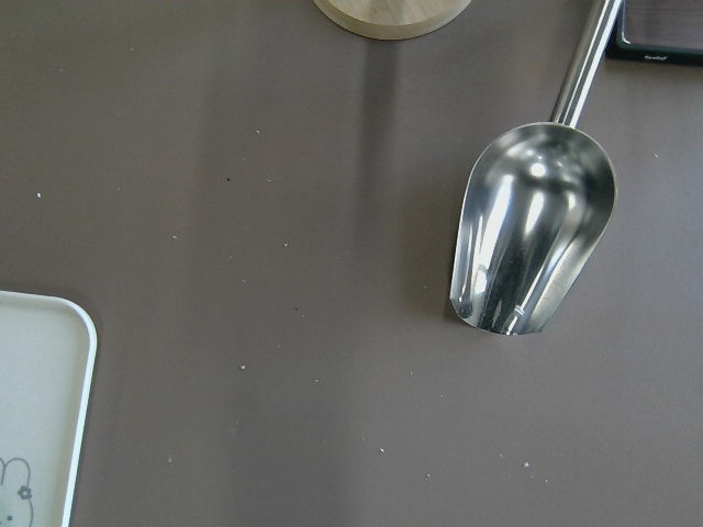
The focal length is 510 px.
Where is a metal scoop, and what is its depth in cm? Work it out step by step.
Location: (540, 189)
Endpoints: (501, 136), (613, 202)
Apparent size = sqrt((613 - 501)^2 + (202 - 136)^2) = 130 px
Physical size: about 8.6 cm
Depth = focal length * physical size / apparent size = 510 * 8.6 / 130 = 33.7 cm
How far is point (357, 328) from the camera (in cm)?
37.5
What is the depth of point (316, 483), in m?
0.365
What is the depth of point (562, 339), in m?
0.369
